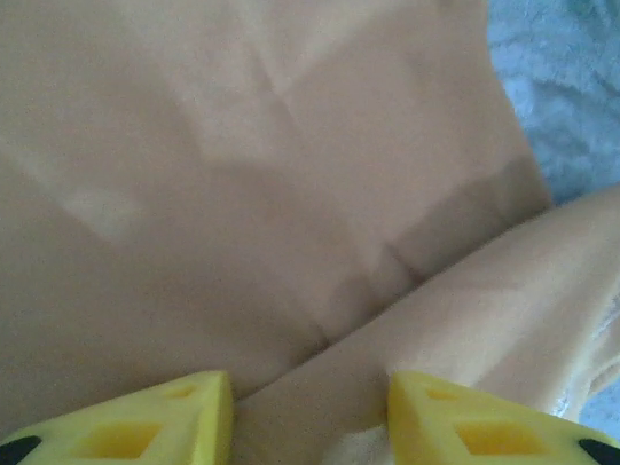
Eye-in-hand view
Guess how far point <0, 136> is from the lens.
Maybe 7.9 centimetres.
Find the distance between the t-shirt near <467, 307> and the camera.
The camera is 10.7 centimetres from the t-shirt near <467, 307>.
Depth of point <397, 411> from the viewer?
I'd estimate 8.6 centimetres.
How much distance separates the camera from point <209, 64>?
It's 10.0 centimetres away.
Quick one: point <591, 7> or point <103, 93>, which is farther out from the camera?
Probably point <591, 7>.
